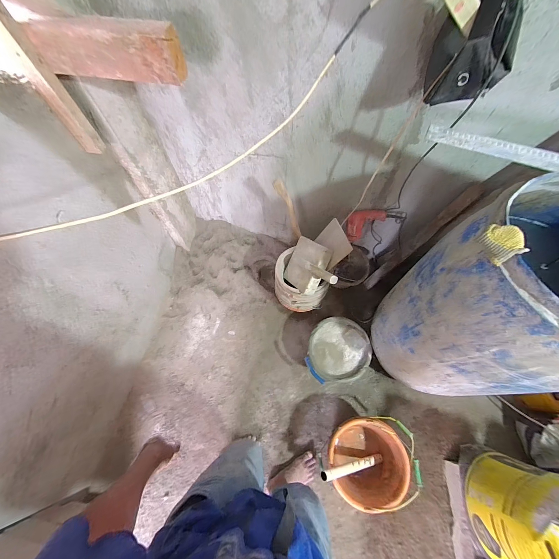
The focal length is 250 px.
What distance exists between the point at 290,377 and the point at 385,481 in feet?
1.788

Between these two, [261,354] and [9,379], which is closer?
[9,379]

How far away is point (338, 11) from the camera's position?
61.2cm

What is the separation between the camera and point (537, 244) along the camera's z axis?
779mm

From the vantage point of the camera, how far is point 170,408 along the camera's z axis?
1.230 m

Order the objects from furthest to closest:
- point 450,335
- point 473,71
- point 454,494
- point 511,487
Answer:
point 454,494, point 511,487, point 450,335, point 473,71

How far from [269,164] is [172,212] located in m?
0.544

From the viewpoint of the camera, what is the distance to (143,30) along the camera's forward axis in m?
0.508

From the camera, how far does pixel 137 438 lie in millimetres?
1171

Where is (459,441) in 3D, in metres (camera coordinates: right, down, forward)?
(0.818, 0.737, 1.148)

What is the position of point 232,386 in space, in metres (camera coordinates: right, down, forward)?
(-0.234, 0.533, 1.259)

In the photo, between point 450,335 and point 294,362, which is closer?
point 450,335

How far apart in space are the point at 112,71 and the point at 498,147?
909 millimetres

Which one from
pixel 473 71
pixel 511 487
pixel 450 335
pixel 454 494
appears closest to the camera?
pixel 473 71

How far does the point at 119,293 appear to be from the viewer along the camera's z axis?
1.052m

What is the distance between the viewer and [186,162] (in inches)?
44.78

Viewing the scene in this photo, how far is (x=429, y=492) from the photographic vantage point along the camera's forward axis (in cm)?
109.1

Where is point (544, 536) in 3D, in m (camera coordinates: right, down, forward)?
(0.670, 0.651, 0.638)

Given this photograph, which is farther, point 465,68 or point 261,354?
point 261,354

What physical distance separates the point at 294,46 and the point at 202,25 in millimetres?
257

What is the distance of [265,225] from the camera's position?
145.2 centimetres

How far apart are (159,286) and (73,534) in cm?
118.5

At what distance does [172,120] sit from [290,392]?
128.9cm
